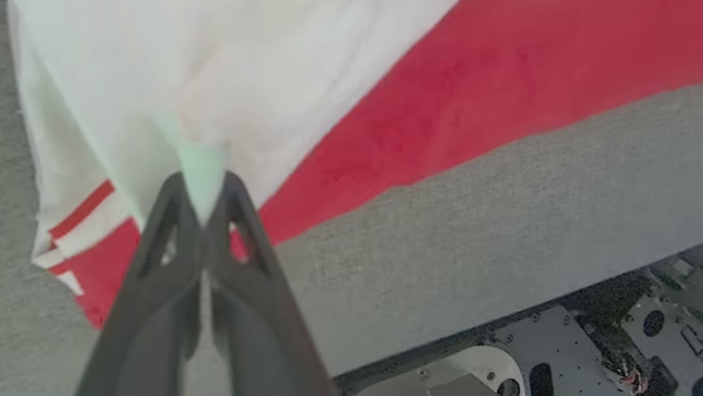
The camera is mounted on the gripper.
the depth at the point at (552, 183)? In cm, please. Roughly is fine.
Approximately 23 centimetres.
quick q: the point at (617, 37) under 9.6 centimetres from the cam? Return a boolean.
False
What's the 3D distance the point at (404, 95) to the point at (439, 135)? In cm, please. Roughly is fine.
Roughly 2 centimetres in a straight line.
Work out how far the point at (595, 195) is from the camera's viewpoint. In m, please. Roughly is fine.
The depth is 0.24 metres.
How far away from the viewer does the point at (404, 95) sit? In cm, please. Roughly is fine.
I'd say 19 centimetres.
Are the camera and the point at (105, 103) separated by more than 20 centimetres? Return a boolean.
False
